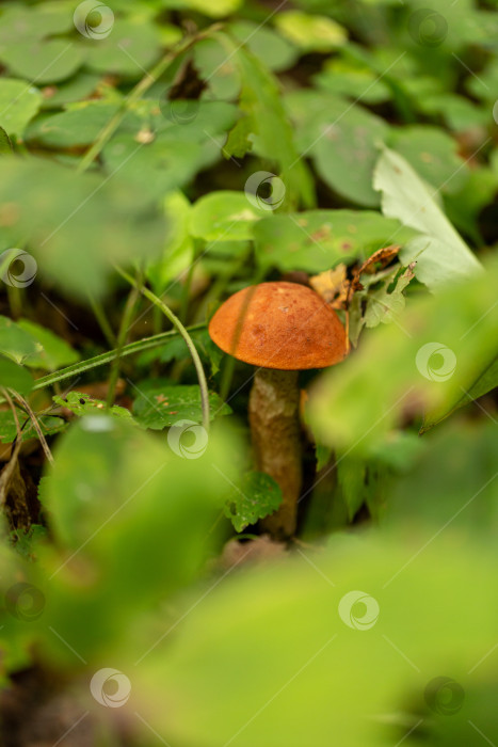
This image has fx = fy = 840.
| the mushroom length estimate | 10.3 cm |
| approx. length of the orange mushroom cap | 5.4 cm |
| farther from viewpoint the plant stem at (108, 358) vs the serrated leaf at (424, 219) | the serrated leaf |
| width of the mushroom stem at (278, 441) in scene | 2.0 cm |
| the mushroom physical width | 5.1 cm |
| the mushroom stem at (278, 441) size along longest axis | 7.4 cm |
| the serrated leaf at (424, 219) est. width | 2.8 cm |
